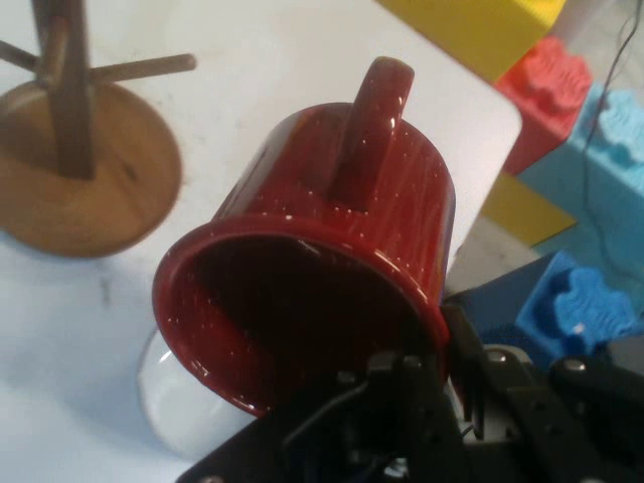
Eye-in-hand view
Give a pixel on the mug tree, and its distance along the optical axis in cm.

(75, 161), 42.9cm

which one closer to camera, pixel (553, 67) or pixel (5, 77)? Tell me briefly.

Measured from the camera, the closer of pixel (553, 67) and pixel (5, 77) is pixel (5, 77).

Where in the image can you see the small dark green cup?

I can't find the small dark green cup in this picture.

